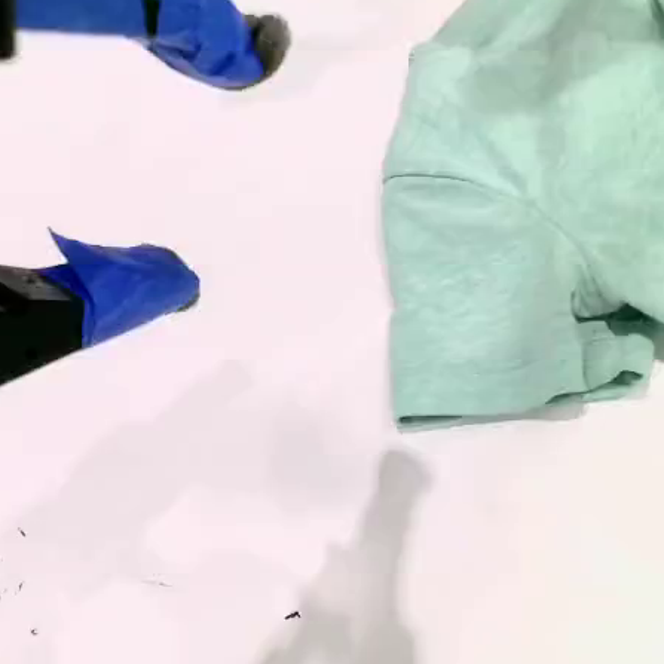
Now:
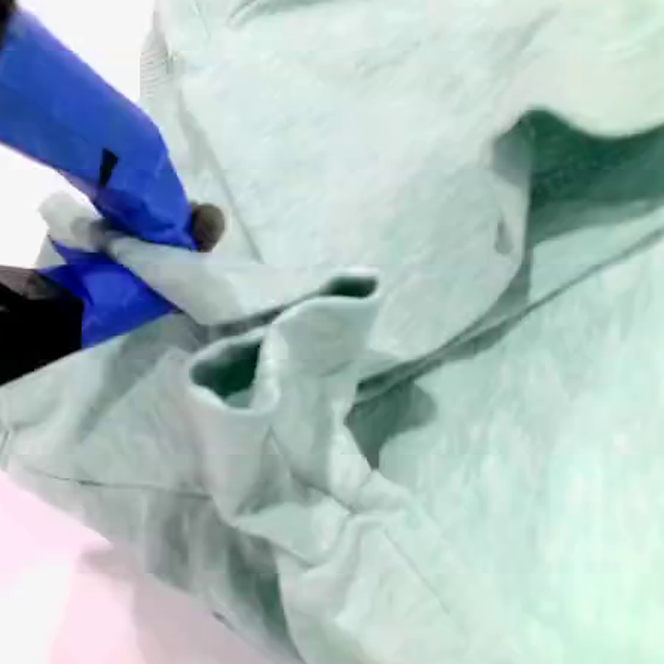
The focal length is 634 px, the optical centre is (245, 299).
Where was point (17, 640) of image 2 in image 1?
[292, 314]
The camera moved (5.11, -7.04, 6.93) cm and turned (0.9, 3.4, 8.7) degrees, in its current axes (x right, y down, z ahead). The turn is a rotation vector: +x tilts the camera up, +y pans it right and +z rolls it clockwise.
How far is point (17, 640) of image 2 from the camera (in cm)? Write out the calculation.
Match in image 1: (292, 314)
Lens distortion: too large to triangulate
Estimated depth ≈ 13.5 cm
